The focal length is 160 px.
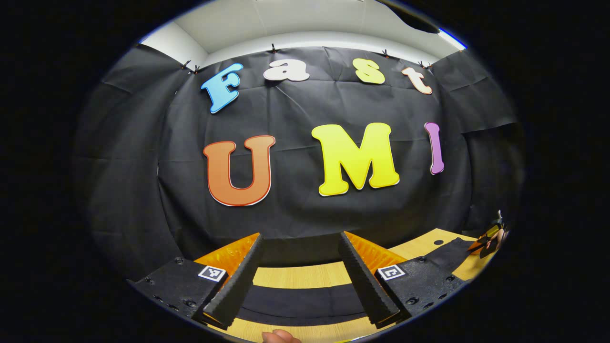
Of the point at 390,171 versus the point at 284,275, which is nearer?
the point at 284,275

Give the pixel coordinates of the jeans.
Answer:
(305, 302)

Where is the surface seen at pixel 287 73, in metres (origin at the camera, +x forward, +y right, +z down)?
(0.593, -0.083, -0.560)

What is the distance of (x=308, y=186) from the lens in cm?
52.3

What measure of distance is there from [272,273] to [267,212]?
0.970 feet

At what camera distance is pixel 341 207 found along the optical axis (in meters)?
0.52

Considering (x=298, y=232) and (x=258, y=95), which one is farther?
(x=258, y=95)

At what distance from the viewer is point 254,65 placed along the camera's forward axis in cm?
59.7

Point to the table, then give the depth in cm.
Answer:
(295,278), 43.1 cm

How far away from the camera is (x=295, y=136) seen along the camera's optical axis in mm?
553

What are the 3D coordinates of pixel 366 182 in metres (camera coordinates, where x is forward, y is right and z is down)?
(0.535, 0.235, 0.035)

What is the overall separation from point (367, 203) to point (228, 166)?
0.54m

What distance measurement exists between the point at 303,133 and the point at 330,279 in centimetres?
61.8

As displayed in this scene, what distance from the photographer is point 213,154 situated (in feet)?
1.73

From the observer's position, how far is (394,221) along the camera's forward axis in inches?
20.39

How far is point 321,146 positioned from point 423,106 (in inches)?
26.53

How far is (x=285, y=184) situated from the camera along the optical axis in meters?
0.52

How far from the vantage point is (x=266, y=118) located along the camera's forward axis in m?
0.56
